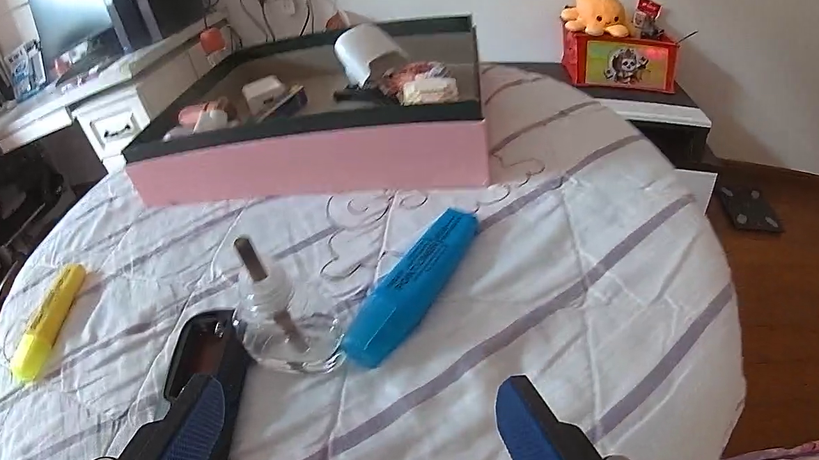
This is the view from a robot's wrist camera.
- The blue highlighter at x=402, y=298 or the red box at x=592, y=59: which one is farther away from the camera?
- The red box.
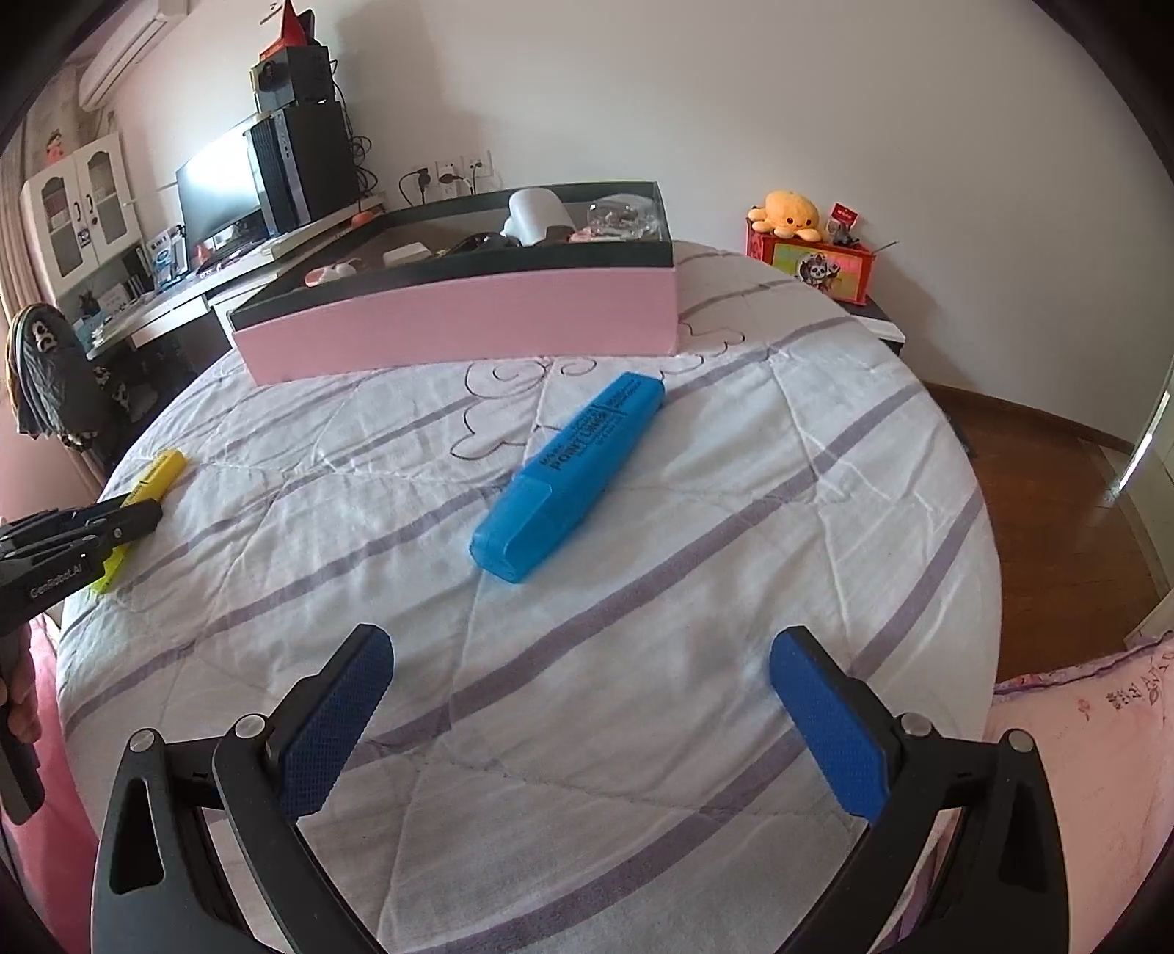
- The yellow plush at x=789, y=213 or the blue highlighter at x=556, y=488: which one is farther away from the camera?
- The yellow plush.
